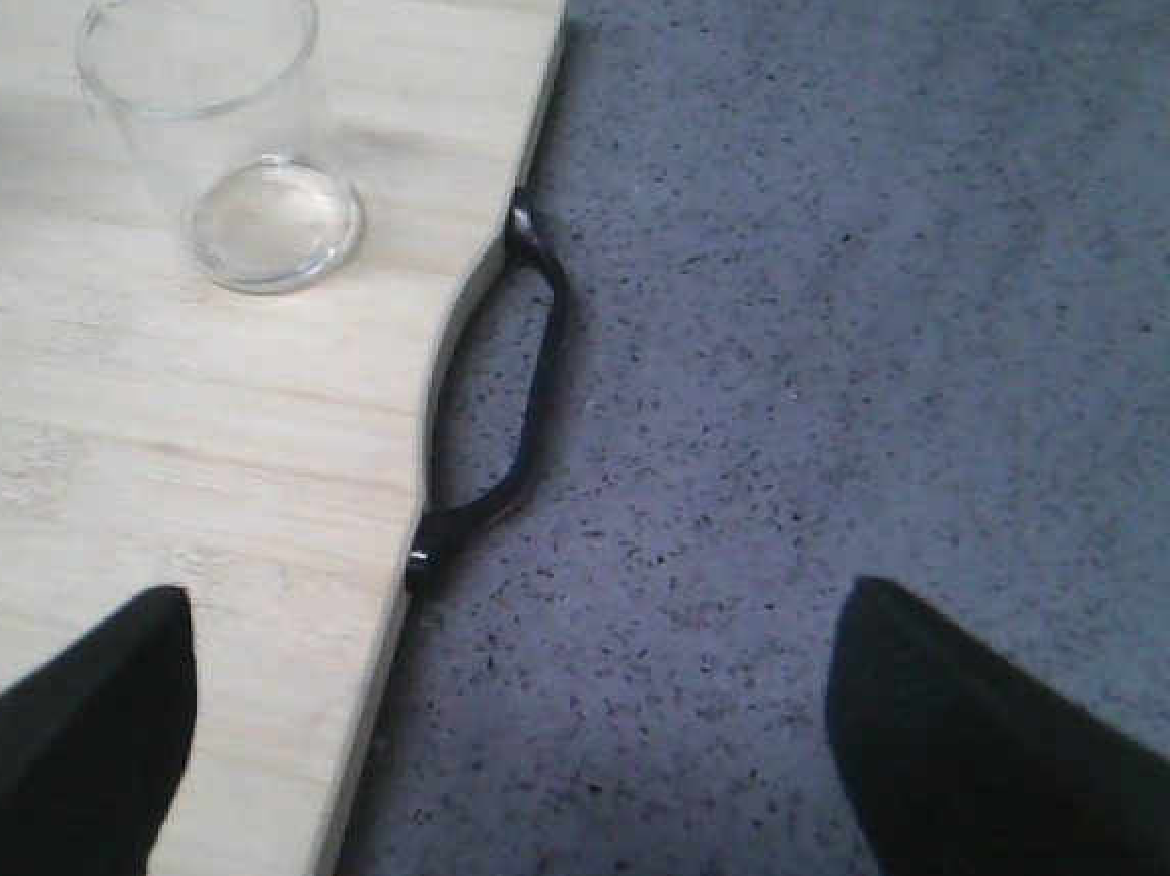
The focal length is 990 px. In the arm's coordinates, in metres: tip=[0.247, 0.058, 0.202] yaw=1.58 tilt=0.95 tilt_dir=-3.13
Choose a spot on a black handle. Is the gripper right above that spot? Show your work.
Black handle: at (447, 526)
Where the gripper would land: (539, 813)
Error right in the image ≈ -0.018 m
Error up in the image ≈ 0.056 m
Image right, in the arm's axes = (cos(yaw), sin(yaw)) = (cos(1.58), sin(1.58)) = (-0.009, 1.000)
Image up, in the arm's axes = (-sin(yaw), cos(yaw)) = (-1.000, -0.009)
Move = error right * image right + error up * image up = -0.018 * (-0.009, 1.000) + 0.056 * (-1.000, -0.009) = (-0.056, -0.019) m
Target = tip + move = (0.247, 0.058) + (-0.056, -0.019) = (0.191, 0.039) m
Distance to move = sqrt((-0.056)^2 + (-0.019)^2) = 0.059 m
Lined up (within 0.02 m)? 0.059 >= 0.02, so no
